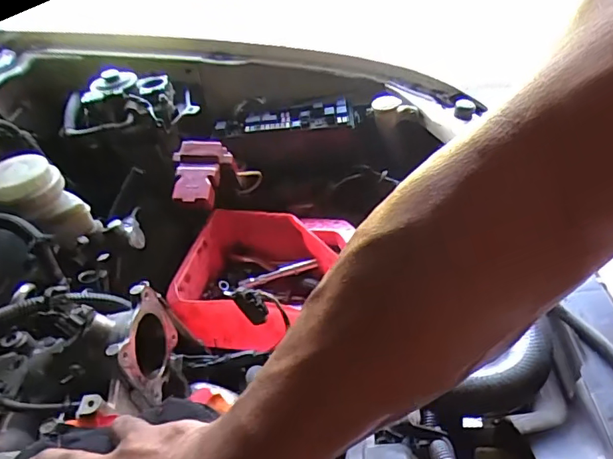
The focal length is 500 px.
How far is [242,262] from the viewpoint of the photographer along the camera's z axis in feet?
2.608

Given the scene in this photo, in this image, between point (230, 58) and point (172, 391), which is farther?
point (230, 58)

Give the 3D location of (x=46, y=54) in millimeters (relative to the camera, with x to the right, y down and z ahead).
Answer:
(-397, -268, 793)

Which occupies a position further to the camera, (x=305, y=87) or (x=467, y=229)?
(x=305, y=87)

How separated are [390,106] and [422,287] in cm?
57.8

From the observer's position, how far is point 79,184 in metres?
0.779

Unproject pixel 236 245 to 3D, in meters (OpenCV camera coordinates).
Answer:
(-0.110, 0.025, 0.805)

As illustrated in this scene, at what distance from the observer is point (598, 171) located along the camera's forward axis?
7.68 inches

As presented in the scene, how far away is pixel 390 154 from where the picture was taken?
80.4 cm

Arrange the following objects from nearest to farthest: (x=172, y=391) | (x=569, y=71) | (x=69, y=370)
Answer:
(x=569, y=71) < (x=69, y=370) < (x=172, y=391)

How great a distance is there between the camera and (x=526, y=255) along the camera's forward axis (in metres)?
0.218

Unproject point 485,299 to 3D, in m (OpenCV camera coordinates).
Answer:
(0.084, 0.033, 0.228)

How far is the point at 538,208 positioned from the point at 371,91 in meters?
0.669

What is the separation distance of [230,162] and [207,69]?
0.679ft

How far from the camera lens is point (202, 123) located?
0.781 m

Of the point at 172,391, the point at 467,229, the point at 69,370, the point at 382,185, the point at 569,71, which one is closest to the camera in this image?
the point at 569,71

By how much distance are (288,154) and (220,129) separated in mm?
113

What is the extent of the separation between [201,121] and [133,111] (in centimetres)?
10.0

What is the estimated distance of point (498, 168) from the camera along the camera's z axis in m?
0.208

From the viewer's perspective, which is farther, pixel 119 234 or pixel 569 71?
pixel 119 234

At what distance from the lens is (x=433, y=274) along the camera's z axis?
22.6 cm

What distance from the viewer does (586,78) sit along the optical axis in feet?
0.610

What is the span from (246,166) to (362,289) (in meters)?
0.569
